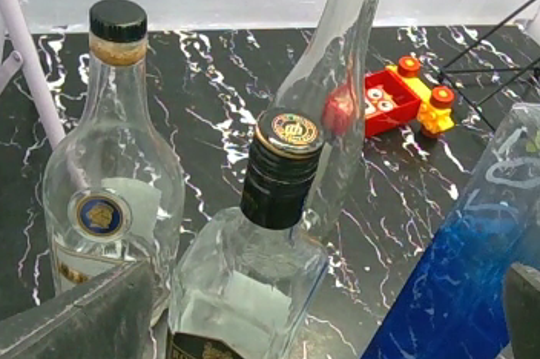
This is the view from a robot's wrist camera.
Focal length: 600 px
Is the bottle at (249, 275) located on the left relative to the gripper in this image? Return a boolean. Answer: true
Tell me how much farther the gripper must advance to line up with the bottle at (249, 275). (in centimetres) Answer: 7.0 centimetres
